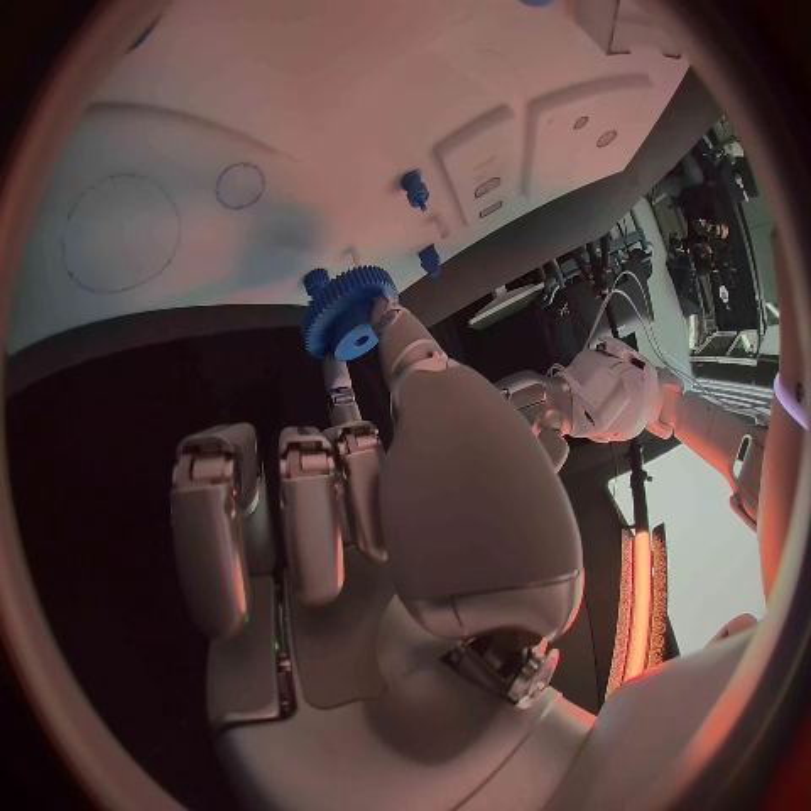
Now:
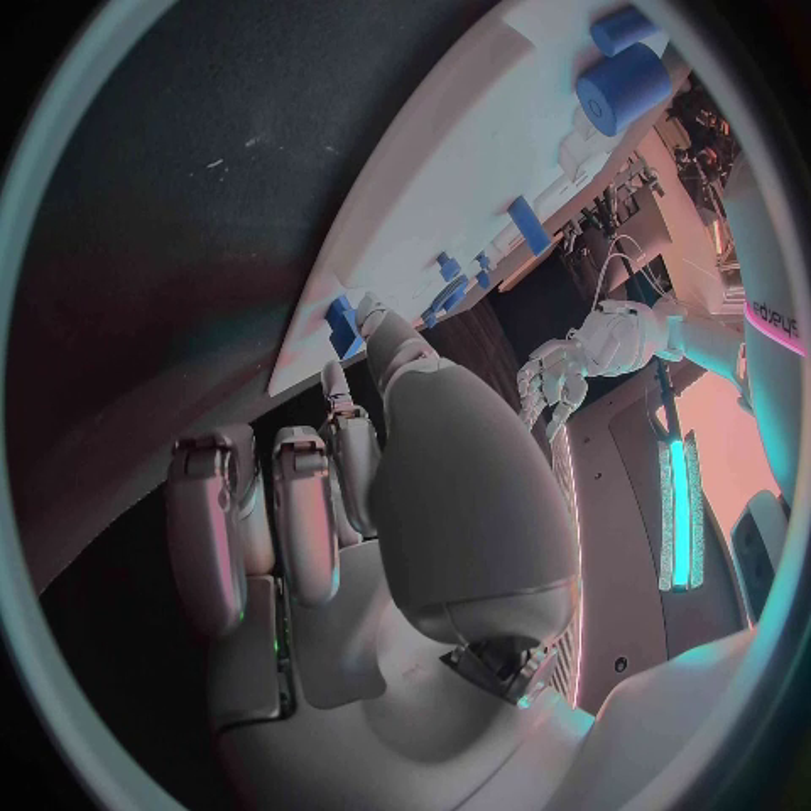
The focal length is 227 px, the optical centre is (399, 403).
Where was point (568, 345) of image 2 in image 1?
[550, 384]
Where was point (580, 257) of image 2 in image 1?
[555, 316]
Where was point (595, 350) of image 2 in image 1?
[593, 400]
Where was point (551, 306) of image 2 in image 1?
[518, 357]
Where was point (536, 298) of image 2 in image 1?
[504, 345]
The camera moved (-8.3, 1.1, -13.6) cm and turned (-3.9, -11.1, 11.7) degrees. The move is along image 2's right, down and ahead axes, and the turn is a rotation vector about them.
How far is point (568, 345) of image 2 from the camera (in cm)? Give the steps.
Same point in image 1: (550, 384)
Lens distortion: too large to triangulate
Estimated depth ≈ 31.9 cm
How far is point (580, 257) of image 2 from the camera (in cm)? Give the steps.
Same point in image 1: (555, 316)
Lens distortion: too large to triangulate
Estimated depth ≈ 163.3 cm
